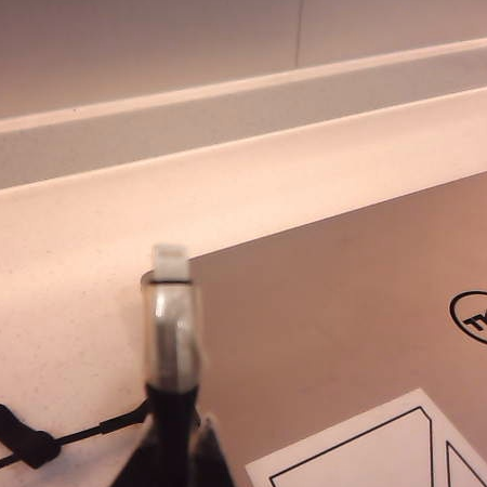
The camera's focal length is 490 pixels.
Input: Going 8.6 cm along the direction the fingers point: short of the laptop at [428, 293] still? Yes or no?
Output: yes
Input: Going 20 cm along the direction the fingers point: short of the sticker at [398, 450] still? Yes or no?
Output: no
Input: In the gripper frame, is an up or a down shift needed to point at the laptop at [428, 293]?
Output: down
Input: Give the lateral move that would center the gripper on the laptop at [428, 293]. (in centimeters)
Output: right 12.0 cm
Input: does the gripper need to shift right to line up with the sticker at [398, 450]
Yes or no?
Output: yes
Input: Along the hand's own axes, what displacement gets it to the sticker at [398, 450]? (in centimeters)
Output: right 7.9 cm, down 9.7 cm, forward 7.4 cm
